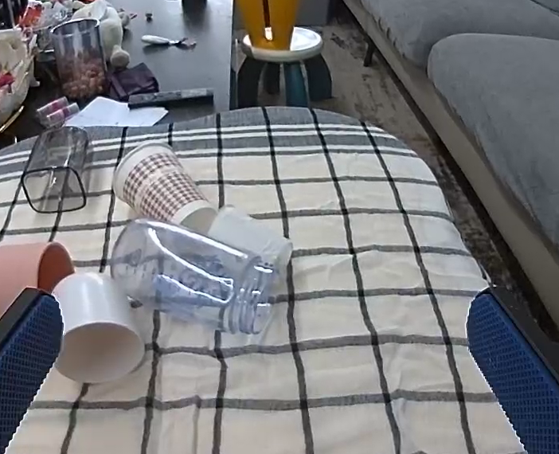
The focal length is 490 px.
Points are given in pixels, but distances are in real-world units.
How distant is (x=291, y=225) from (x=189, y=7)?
110.5 cm

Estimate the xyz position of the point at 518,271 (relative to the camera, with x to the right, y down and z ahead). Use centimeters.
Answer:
(54.9, 11.7, 103.8)

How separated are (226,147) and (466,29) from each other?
0.950 m

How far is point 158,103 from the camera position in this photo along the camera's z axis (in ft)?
2.777

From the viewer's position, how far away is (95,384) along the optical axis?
34.2cm

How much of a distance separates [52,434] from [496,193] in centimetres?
90.4

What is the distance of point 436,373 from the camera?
346mm

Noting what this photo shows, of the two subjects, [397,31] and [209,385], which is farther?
[397,31]

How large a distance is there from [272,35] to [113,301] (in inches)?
49.34

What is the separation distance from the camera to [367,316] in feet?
1.282

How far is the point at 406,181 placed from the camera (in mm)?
519

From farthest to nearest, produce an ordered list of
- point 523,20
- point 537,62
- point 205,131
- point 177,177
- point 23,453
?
point 523,20, point 537,62, point 205,131, point 177,177, point 23,453

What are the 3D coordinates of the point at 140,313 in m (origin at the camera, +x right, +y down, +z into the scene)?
(-0.114, 0.074, 0.395)

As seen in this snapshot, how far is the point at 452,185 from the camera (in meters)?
1.288

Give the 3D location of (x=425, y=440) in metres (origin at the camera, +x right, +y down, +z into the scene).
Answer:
(0.099, 0.149, 0.305)

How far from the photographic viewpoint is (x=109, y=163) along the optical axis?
0.556 meters

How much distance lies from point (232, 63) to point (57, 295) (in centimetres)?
78.4

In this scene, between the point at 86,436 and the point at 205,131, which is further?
the point at 205,131

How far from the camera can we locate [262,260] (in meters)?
0.368

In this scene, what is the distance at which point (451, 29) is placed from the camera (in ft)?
3.916

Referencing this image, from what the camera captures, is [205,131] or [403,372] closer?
[403,372]

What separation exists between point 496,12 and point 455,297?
3.911ft

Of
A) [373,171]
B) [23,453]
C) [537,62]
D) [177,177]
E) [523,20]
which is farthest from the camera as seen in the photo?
[523,20]
